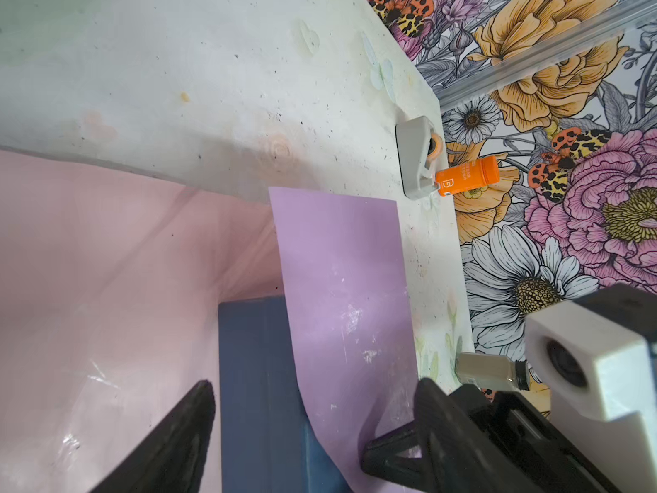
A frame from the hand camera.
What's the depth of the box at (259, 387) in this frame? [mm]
161 mm
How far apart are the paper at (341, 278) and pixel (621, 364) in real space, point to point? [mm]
115 mm
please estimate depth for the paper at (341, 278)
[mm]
168 mm
